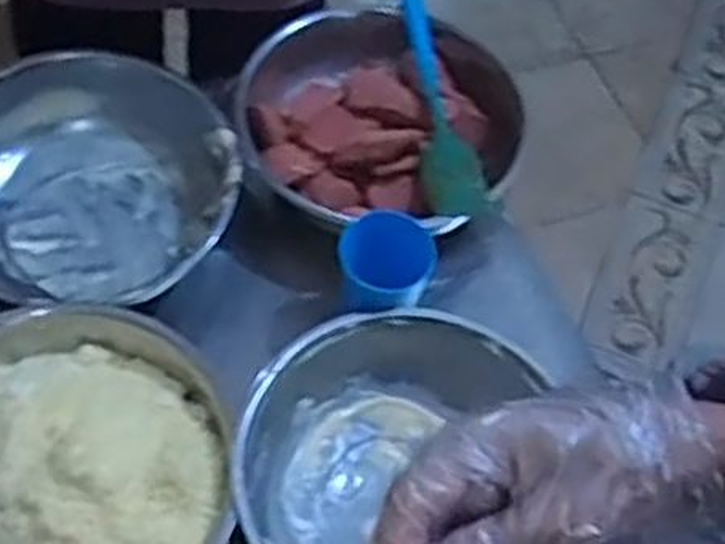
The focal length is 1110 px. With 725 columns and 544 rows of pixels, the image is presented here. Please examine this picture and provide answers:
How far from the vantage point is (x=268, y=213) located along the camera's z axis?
103.3 cm

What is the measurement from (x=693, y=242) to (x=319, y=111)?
0.99 m

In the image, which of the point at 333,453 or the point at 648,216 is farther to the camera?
the point at 648,216

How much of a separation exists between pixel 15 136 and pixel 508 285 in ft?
1.56

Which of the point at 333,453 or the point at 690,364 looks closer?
the point at 333,453

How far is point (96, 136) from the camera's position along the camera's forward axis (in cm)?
103.0

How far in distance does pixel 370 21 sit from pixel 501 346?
0.37 m

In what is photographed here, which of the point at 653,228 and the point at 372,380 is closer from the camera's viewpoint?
the point at 372,380

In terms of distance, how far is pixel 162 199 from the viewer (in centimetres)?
102.8

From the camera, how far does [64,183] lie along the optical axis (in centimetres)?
102.4

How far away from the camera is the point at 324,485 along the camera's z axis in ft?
2.94

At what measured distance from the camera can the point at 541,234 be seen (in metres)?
1.78

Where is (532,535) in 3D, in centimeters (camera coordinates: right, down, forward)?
(6.2, 9.6, 41.1)

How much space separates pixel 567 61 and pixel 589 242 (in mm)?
436

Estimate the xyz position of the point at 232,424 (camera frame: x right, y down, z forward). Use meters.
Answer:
(-0.099, 0.116, 0.843)

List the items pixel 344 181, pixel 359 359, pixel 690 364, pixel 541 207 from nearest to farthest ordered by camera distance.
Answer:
pixel 359 359, pixel 344 181, pixel 690 364, pixel 541 207

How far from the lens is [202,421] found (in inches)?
33.59

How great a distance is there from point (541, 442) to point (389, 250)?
524 millimetres

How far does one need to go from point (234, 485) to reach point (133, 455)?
0.253 ft

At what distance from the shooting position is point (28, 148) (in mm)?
1015

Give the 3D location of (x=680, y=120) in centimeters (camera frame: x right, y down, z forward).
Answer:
(57.6, -27.4, 201.8)

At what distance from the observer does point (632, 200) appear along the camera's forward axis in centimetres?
189.3

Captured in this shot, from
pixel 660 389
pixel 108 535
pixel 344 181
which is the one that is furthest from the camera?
pixel 344 181
